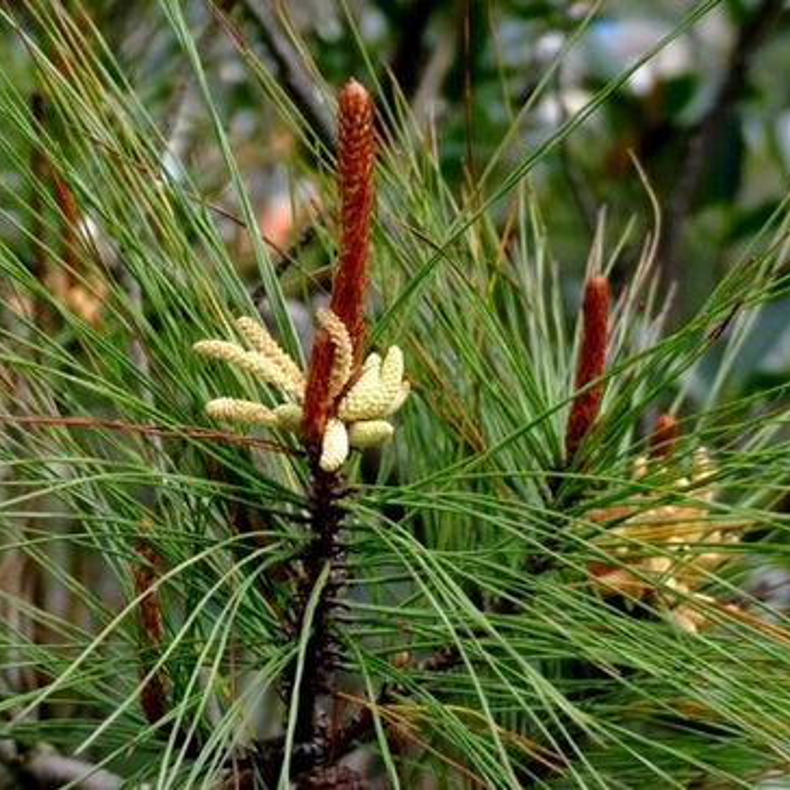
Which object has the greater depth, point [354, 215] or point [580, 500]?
point [580, 500]

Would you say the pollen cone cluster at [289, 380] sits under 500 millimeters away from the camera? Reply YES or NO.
NO

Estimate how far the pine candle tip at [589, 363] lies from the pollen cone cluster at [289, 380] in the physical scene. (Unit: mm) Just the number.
118

